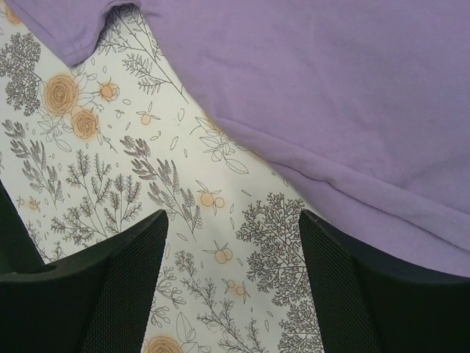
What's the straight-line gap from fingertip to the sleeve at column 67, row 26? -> It's 26.1 cm.
